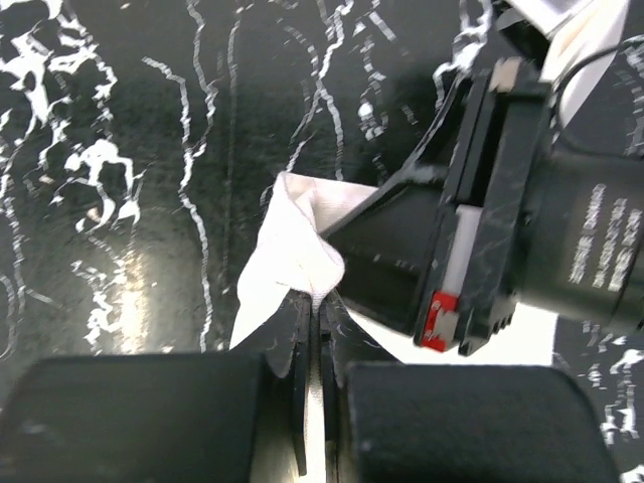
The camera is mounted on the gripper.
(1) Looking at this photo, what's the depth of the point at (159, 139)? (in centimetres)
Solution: Roughly 19.5 centimetres
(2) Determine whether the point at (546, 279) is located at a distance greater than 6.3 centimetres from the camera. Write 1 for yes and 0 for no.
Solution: 1
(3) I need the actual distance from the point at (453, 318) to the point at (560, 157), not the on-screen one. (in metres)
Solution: Roughly 0.064 metres
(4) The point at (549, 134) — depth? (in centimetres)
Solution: Roughly 13.1 centimetres
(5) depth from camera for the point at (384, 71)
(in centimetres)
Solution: Roughly 20.6 centimetres
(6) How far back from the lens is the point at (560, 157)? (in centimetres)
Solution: Roughly 12.8 centimetres
